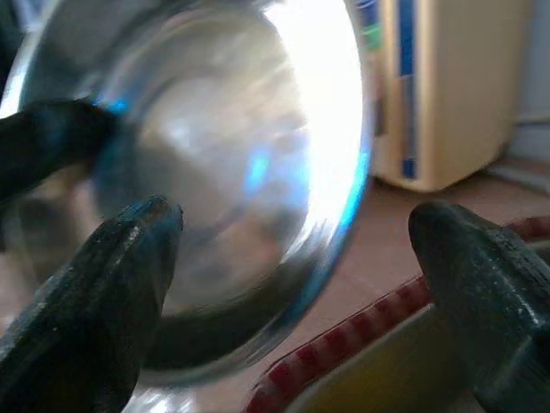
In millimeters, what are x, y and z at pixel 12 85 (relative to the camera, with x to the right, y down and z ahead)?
(-120, -55, 158)

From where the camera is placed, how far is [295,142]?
0.123 m

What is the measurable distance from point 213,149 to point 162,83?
4.6 centimetres

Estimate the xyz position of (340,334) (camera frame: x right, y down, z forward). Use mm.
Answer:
(40, 78, 219)

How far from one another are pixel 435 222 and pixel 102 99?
0.159 meters

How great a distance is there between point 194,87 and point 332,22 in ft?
0.244

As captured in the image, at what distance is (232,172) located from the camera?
0.138 meters

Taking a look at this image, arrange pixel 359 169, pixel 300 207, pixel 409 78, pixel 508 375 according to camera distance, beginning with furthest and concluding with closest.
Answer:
1. pixel 409 78
2. pixel 300 207
3. pixel 359 169
4. pixel 508 375

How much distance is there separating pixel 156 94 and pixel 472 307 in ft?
0.492

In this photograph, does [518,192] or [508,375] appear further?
[518,192]

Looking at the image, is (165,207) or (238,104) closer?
(165,207)

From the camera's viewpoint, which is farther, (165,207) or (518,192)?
(518,192)

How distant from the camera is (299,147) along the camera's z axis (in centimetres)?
12.2

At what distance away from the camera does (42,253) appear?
6.34 inches

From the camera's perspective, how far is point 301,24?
0.116 metres

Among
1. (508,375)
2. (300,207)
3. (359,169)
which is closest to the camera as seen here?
(508,375)

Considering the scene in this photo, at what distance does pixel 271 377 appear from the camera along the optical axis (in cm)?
19.9

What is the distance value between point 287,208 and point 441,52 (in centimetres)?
20.7

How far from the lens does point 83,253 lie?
2.67 inches

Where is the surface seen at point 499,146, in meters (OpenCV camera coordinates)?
(0.215, -0.058, 0.336)

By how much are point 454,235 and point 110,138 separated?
0.156m

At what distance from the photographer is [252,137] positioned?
0.438ft

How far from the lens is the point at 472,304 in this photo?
0.237 feet
